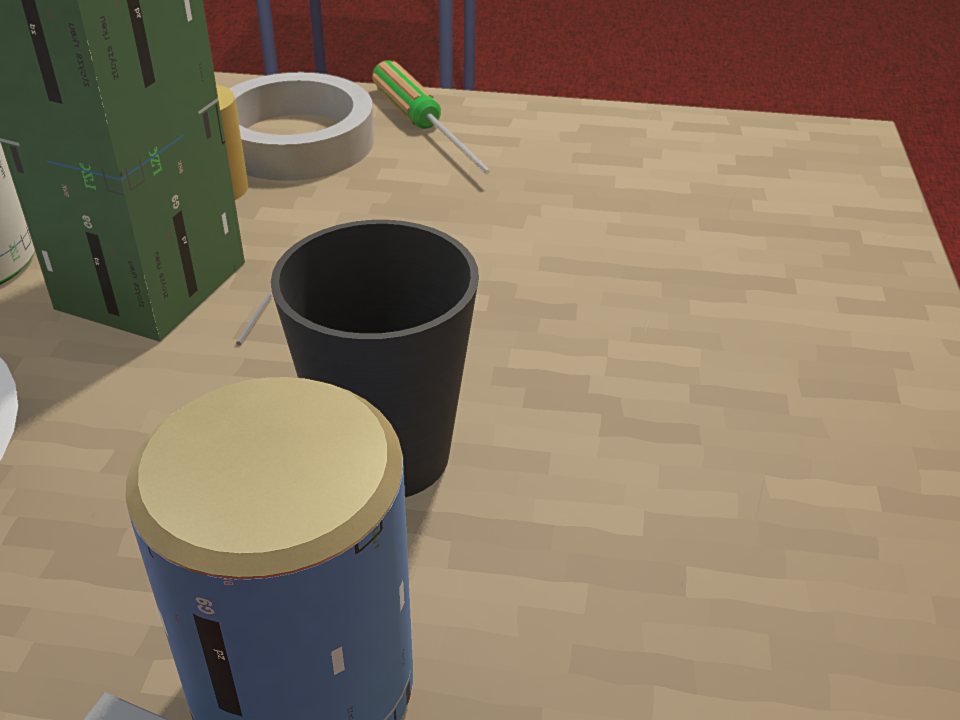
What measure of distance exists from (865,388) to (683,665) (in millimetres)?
182

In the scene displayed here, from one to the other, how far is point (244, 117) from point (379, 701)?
1.461 feet

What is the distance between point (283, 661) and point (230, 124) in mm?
368

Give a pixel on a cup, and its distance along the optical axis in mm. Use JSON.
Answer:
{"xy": [384, 298], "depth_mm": 413}

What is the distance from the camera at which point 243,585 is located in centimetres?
24.8

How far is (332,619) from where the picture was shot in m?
0.266

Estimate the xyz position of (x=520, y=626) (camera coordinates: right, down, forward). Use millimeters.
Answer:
(15, 96, 362)

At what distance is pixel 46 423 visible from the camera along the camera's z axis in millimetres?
439

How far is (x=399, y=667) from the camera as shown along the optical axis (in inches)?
12.22

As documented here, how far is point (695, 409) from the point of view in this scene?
0.452 meters

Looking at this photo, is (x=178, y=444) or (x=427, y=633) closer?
(x=178, y=444)

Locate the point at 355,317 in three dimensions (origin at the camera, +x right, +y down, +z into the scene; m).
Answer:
(-0.051, -0.017, 0.414)

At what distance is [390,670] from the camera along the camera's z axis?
0.996 feet

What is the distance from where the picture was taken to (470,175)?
61.0cm

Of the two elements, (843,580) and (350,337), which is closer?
(350,337)

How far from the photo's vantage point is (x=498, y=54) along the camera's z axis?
281.7cm

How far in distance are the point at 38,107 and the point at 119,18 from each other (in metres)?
0.054

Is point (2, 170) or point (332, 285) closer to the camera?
point (332, 285)
